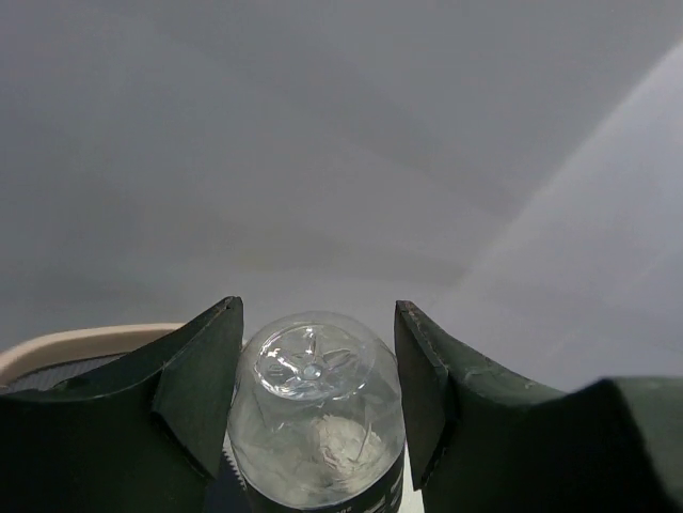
Depth reading at the point at (260, 90) (mm)?

approx. 366mm

Depth to the point at (112, 226), please. In mm, please.

approx. 369mm

Depth order question: does the point at (268, 239) come after the point at (145, 187) going away from the camera? (Y/N)

Y

How far does the point at (490, 64) lie from the point of view of this shot (mm)?

approx. 499mm

Report the point-to-point distance between the point at (561, 219) and the point at (112, 226). In mm, please.

approx. 735mm

